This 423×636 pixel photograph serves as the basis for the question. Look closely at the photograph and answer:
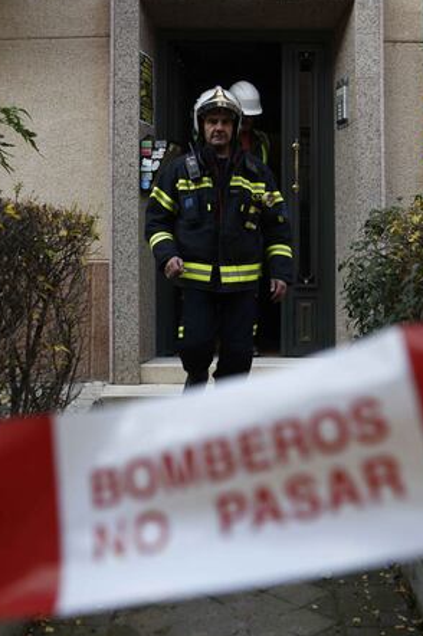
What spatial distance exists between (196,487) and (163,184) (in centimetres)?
375

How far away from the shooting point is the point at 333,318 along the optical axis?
299 inches

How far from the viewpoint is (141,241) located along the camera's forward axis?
6.95 m

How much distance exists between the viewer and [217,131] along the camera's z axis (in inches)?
193

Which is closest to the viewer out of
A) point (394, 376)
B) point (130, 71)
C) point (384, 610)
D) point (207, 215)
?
point (394, 376)

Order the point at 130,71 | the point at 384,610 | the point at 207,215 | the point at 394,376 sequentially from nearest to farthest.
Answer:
the point at 394,376
the point at 384,610
the point at 207,215
the point at 130,71

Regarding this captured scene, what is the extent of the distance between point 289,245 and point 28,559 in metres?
3.92

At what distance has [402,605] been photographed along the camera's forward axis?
12.3 feet

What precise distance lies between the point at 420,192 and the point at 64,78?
2979mm

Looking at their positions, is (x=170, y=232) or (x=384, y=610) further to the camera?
(x=170, y=232)

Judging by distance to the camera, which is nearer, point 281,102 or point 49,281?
point 49,281

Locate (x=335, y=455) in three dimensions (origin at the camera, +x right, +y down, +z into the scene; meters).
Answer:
(0.19, 0.21, 1.34)

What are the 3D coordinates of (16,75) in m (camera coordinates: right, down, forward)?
(-1.54, -1.92, 6.98)

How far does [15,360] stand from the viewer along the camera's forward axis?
3994 millimetres

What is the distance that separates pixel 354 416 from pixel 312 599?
268 centimetres

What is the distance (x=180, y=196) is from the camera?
4946 mm

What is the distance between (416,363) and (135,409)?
0.45 meters

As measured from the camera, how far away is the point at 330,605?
12.3ft

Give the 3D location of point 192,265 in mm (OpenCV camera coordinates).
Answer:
(-107, -289, 4893)

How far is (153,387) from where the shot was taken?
22.3ft

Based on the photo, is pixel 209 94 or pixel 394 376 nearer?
pixel 394 376

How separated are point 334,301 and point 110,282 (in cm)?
194

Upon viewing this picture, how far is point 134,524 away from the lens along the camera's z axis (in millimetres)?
1377
